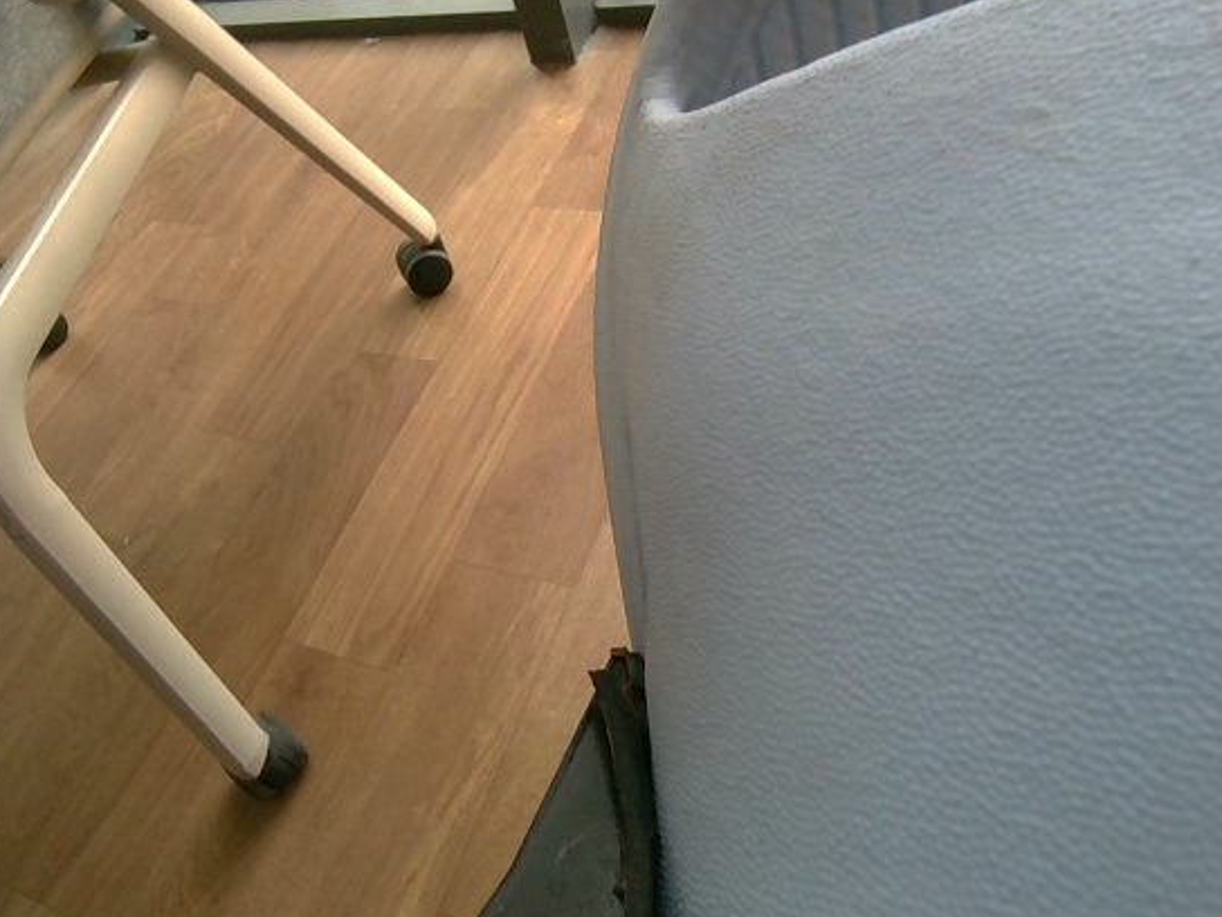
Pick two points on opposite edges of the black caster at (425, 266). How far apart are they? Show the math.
Actual size ≈ 5.7 cm
Opposite edges: (414, 244), (439, 294)
Apparent size = sqrt((439 - 414)^2 + (294 - 244)^2) = 56 px
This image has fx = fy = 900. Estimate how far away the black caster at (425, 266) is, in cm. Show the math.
Distance = focal length * actual size / apparent size = 900 * 5.7 / 56 = 91.6 cm
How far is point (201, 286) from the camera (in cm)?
107.1
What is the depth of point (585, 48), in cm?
117.1
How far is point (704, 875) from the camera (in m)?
0.071
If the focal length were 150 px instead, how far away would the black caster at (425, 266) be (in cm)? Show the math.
Distance = focal length * actual size / apparent size = 150 * 5.7 / 56 = 15.3 cm
